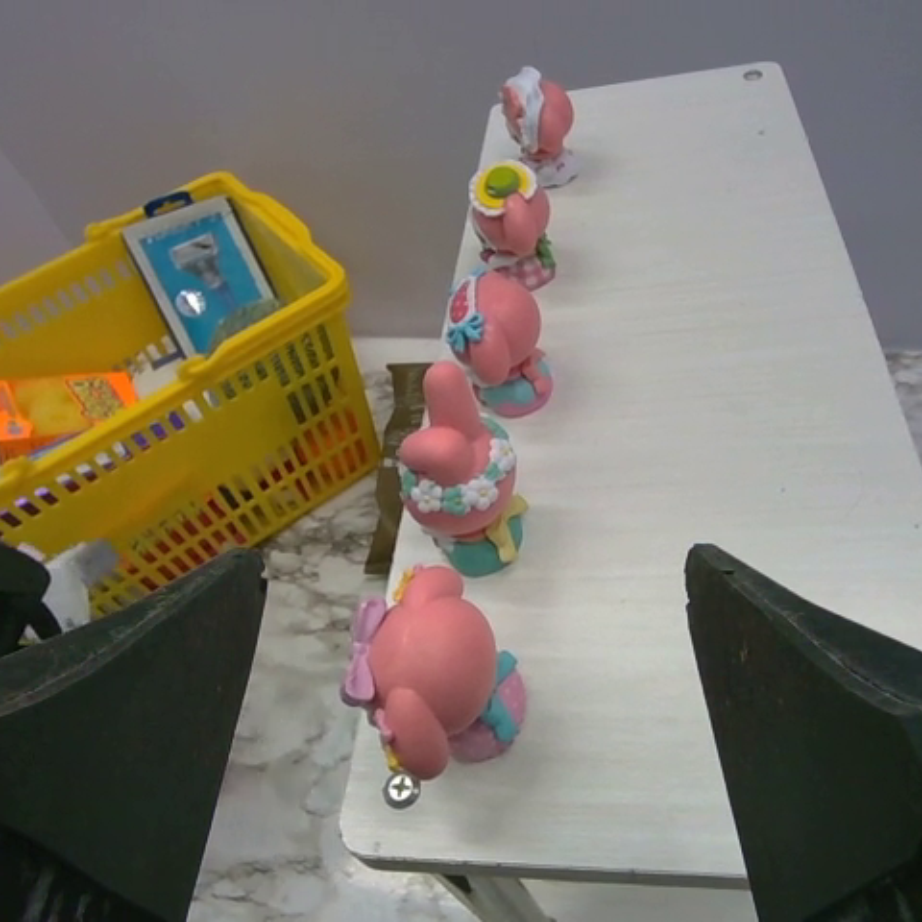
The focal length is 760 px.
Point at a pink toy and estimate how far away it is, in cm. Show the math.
Position in the image: (429, 677)
Opposite edges: (368, 719), (493, 636)
Span in the image = √((493 - 368)² + (719 - 636)²) = 150 px
Real span ≈ 4.1 cm
Distance from the camera = focal length · real span / span in the image = 760 · 4.1 / 150 = 20.8 cm
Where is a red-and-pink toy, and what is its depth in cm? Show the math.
Position in the image: (536, 106)
Opposite edges: (517, 73), (571, 179)
Span in the image = √((571 - 517)² + (179 - 73)²) = 119 px
Real span ≈ 6.6 cm
Distance from the camera = focal length · real span / span in the image = 760 · 6.6 / 119 = 42.2 cm
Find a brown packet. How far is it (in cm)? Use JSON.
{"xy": [408, 375], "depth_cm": 80.4}
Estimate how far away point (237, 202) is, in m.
0.796
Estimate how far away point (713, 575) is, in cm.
12.7
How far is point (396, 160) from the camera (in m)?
0.782
